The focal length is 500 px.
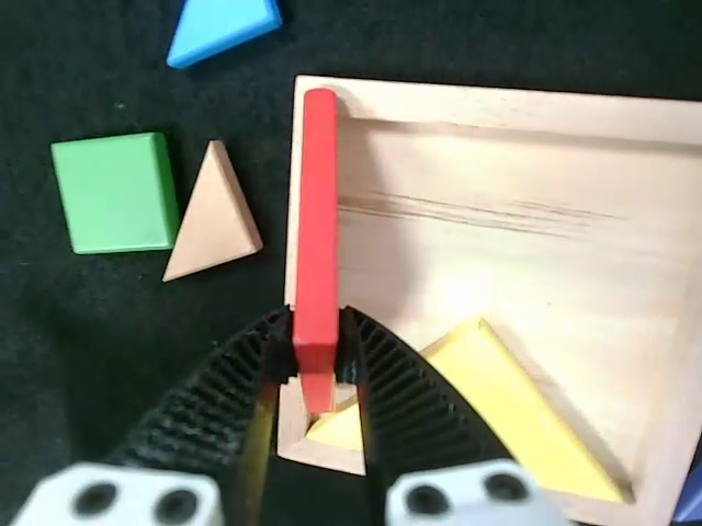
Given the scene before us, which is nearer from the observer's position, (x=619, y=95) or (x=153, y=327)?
(x=619, y=95)

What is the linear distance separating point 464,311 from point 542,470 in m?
0.056

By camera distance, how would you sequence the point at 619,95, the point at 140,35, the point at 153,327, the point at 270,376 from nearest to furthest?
the point at 270,376 → the point at 619,95 → the point at 140,35 → the point at 153,327

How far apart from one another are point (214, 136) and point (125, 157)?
0.027 meters

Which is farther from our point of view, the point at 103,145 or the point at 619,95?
the point at 103,145

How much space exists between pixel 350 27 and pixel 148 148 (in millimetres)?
68

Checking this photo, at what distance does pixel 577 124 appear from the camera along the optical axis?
0.126 metres

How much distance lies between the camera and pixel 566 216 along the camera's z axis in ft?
0.443

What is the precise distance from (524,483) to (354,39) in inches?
4.50

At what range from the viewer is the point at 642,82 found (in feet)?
0.411

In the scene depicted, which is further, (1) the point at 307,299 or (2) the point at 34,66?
(2) the point at 34,66

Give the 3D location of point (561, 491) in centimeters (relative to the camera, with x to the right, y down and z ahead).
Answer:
(6.7, 7.3, 15.4)

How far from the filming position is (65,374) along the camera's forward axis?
0.614 ft

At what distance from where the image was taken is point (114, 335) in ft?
0.584

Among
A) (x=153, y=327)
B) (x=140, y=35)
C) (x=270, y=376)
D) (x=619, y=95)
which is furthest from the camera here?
(x=153, y=327)

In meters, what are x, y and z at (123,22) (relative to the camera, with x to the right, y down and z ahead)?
(-0.066, -0.070, 0.149)

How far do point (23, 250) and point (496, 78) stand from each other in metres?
0.166

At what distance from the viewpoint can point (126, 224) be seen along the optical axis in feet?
0.511

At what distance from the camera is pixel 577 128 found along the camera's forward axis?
12.7 cm

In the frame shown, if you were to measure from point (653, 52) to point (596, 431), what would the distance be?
105mm

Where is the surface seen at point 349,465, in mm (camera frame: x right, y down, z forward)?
(2, 69, 164)

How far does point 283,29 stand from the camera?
14.0 centimetres

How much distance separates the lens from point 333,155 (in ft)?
0.408
